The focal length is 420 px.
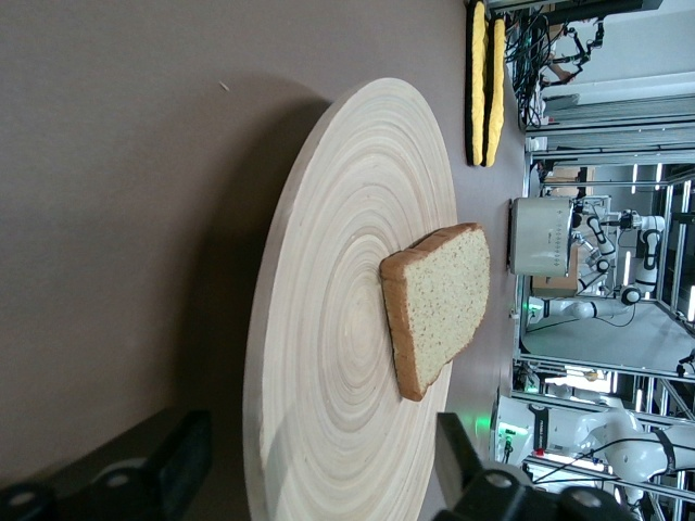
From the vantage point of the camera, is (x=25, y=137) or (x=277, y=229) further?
(x=277, y=229)

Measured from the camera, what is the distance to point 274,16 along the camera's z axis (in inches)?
7.50

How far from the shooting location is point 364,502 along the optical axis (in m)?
0.26

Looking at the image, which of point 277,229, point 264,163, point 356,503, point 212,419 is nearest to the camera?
point 277,229

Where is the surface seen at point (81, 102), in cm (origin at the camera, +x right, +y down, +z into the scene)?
(-7.4, -4.5, 11.5)

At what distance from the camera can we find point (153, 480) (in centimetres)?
11.3

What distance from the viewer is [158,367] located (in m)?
0.14

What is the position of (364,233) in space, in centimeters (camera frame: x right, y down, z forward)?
(0.8, -2.0, 26.3)

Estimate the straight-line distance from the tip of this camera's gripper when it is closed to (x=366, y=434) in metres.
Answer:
0.13

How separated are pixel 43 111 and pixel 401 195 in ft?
0.73

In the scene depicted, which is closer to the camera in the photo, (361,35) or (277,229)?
(277,229)

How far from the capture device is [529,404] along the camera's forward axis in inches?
49.34

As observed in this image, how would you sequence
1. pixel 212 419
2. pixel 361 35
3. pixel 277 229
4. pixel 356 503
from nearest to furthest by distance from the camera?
pixel 277 229, pixel 212 419, pixel 356 503, pixel 361 35

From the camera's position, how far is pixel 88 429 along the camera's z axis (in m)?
0.12

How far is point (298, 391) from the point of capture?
193 millimetres

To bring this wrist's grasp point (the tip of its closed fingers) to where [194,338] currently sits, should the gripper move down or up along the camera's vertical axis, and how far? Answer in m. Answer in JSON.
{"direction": "up", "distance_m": 0.035}

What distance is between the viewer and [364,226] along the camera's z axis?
26.1cm

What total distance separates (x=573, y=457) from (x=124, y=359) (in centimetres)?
135.5

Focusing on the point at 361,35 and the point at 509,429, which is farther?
the point at 509,429

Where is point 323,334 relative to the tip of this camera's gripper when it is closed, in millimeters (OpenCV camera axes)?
(-4, -25, 60)

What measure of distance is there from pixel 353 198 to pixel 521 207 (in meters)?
1.21

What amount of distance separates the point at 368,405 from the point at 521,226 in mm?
1171

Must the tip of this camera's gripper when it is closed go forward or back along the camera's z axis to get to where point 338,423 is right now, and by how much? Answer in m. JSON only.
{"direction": "forward", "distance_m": 0.078}

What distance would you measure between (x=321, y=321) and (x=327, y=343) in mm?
15

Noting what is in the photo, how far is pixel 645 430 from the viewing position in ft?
3.61

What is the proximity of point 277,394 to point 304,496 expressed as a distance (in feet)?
0.22

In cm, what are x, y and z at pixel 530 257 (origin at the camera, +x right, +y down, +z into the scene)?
(56.2, -2.3, 131.2)
